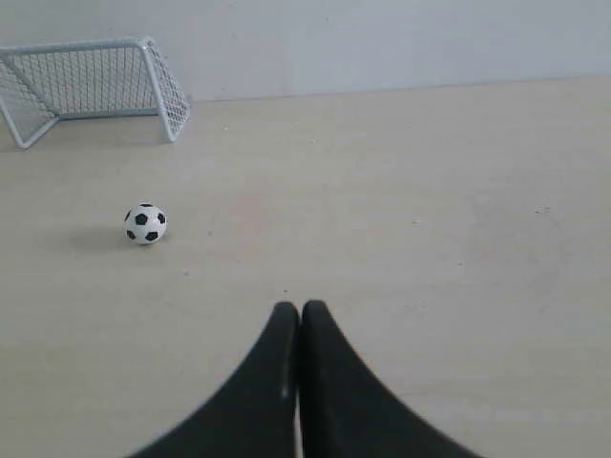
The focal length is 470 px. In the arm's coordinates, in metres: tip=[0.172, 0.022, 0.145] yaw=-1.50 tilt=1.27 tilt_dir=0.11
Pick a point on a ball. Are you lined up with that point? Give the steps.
Ball: pixel (146, 224)
Where the gripper would land if lowered vertically: below the picture
Gap right in the picture ≈ -0.149 m
Gap up in the picture ≈ 0.235 m
Picture right, in the arm's axes = (cos(yaw), sin(yaw)) = (cos(-1.50), sin(-1.50)) = (0.071, -0.997)
Picture up, in the arm's axes = (-sin(yaw), cos(yaw)) = (0.997, 0.071)
Move = gap right * picture right + gap up * picture up = -0.149 * (0.071, -0.997) + 0.235 * (0.997, 0.071) = (0.224, 0.165) m
New position = tip + move = (0.172, 0.022) + (0.224, 0.165) = (0.396, 0.187) m
Length of the move = sqrt(0.224^2 + 0.165^2) = 0.278 m
Lined up (within 0.02 m)? 0.278 >= 0.02, so no
